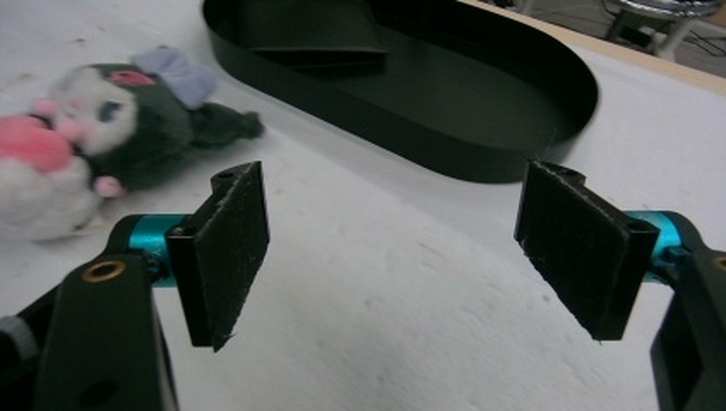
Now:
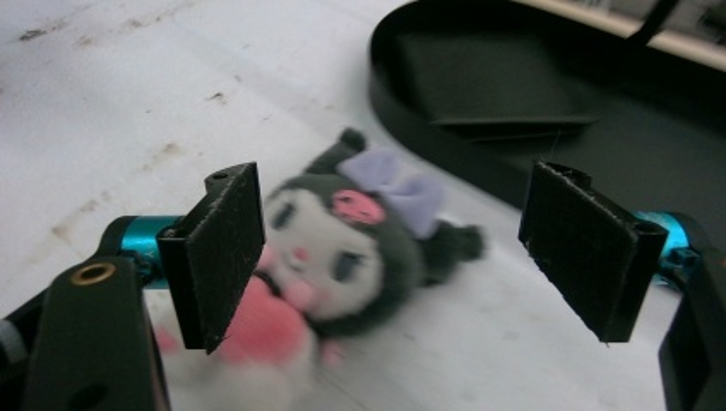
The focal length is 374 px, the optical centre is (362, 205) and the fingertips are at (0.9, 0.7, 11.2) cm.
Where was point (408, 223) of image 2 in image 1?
[179, 96]
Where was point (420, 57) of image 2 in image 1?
[257, 9]
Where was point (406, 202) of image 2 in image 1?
[179, 81]
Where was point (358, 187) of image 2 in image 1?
[140, 70]
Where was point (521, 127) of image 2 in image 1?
[331, 56]
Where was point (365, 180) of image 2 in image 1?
[148, 67]
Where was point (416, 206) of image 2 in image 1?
[186, 84]
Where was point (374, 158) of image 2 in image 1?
[162, 54]
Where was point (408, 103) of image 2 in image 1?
[239, 42]
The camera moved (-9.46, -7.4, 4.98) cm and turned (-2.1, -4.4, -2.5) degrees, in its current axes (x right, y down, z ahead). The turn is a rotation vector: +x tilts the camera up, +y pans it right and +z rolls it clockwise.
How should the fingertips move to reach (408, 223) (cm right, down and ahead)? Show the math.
Match in image 1: (179, 96)
Lens distortion: small
With the camera's turn undone = (179, 96) rotated by (2.1, 4.4, 2.5) degrees = (217, 78)
Parallax in x = 217 − 408 = -191 px
Pixels from centre = 217 − 362 = -145 px
Depth = (focal length × move right − pixels from centre × move ahead) / parallax = (374 × (-9.46) − (-145) × 4.98) / (-191) = (-3538.04 − (-722.1)) / (-191) = -2815.94 / (-191) = 14.7 cm
Right of the camera = (x − centre x) × depth / focal length = (408 − 362) × 14.7 / 374 = 1.8 cm
Down from the camera = (y − centre y) × depth / focal length = (223 − 205) × 14.7 / 374 = 0.7 cm
From the fingertips = (right, down, depth) − fingertips = (1.8, 0.7, 14.7) − (0.9, 0.7, 11.2) = (0.9, 0.0, 3.5) cm
Between the fingers? no
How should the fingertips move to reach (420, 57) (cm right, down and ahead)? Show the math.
Match in image 1: (257, 9)
Lens distortion: small
With the camera's turn undone = (257, 9) rotated by (2.1, 4.4, 2.5) degrees = (294, -9)
Parallax in x = 294 − 420 = -126 px
Pixels from centre = 294 − 362 = -68 px
Depth = (focal length × move right − pixels from centre × move ahead) / parallax = (374 × (-9.46) − (-68) × 4.98) / (-126) = (-3538.04 − (-338.64)) / (-126) = -3199.4 / (-126) = 25.4 cm
Right of the camera = (x − centre x) × depth / focal length = (420 − 362) × 25.4 / 374 = 3.9 cm
Down from the camera = (y − centre y) × depth / focal length = (57 − 205) × 25.4 / 374 = -10.1 cm
From the fingertips = (right, down, depth) − fingertips = (3.9, -10.1, 25.4) − (0.9, 0.7, 11.2) = (3.0, -10.8, 14.2) cm
Between the fingers? no
